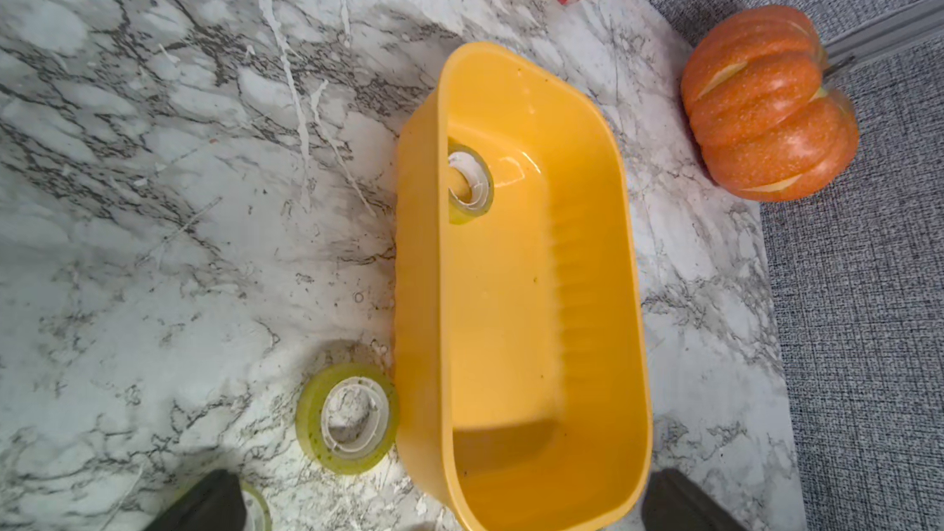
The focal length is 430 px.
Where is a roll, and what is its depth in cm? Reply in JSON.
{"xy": [349, 381], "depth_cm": 20.3}
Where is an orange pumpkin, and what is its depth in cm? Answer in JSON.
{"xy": [775, 128], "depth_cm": 44.2}
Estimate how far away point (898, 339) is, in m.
0.540
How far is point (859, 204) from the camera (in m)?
0.593
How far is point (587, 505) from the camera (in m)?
0.225
